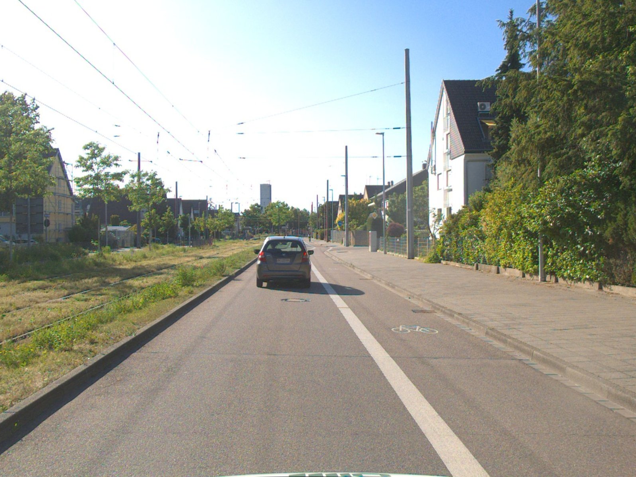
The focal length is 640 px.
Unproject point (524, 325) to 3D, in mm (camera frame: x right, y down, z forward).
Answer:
(3366, 1348, 10524)

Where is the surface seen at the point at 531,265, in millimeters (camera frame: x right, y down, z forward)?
(6546, 784, 19830)

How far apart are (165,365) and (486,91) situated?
15411 millimetres

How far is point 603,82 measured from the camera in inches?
529

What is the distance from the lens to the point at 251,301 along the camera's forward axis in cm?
1506

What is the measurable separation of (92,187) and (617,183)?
27.5 metres

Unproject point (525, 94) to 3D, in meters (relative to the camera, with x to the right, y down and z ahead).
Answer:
(5.91, -3.90, 18.35)

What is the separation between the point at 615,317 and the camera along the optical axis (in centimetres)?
1104

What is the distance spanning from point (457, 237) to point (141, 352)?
903 inches

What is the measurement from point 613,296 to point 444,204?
37.8 meters

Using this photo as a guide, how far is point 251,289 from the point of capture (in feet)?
61.1

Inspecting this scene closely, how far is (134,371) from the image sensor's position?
23.6ft

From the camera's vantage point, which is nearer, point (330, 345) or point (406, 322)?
point (330, 345)

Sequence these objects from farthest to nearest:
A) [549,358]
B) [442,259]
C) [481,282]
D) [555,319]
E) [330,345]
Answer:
[442,259], [481,282], [555,319], [330,345], [549,358]

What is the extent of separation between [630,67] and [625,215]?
2.98m

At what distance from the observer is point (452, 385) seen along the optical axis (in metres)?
6.75

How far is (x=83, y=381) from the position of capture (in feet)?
21.5

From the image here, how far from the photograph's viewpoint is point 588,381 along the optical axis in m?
7.03

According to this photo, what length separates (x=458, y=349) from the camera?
9012 mm

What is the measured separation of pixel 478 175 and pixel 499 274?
2492cm

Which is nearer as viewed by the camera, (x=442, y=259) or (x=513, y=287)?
(x=513, y=287)

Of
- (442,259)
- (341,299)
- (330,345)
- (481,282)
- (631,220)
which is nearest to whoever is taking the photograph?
(330,345)

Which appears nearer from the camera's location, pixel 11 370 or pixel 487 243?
pixel 11 370
